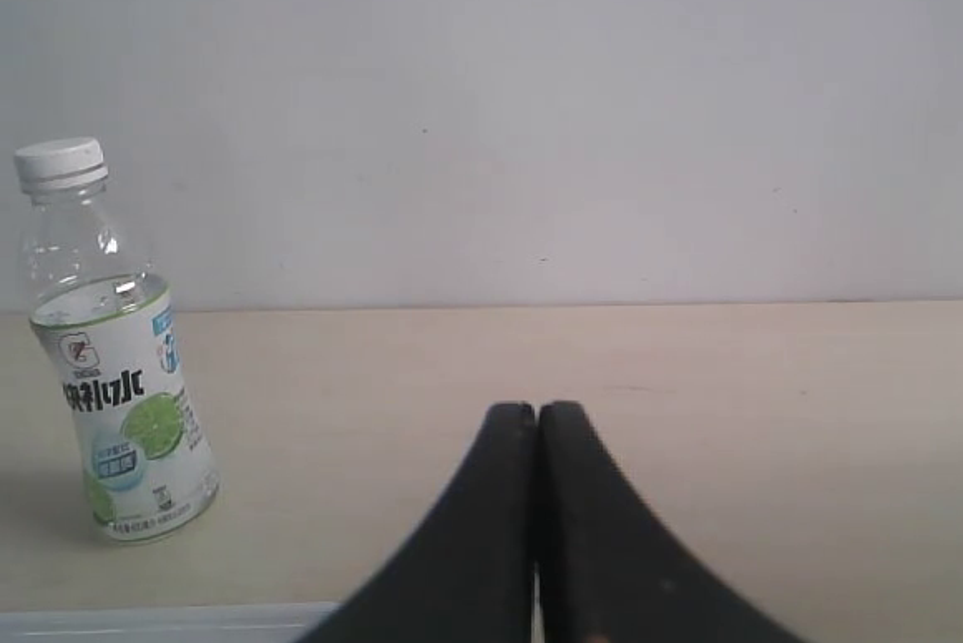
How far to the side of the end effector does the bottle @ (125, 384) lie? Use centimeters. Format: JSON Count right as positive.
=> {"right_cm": -20.3}
